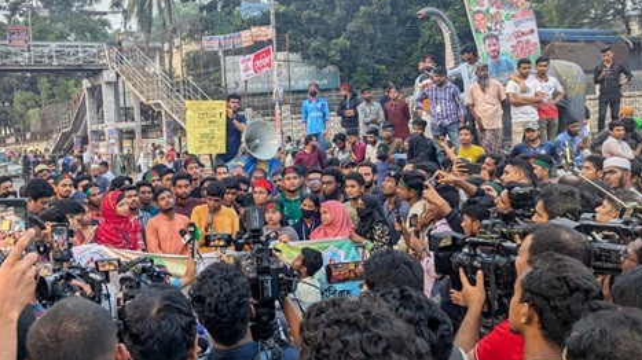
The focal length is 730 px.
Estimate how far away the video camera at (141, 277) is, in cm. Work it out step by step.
Edge pixels: (118, 298), (170, 275)
Real size ≈ 31.0 cm
Apparent size = sqrt((170 - 118)^2 + (298 - 275)^2) = 57 px
Distance = focal length * real size / apparent size = 730 * 31.0 / 57 = 397.0 cm
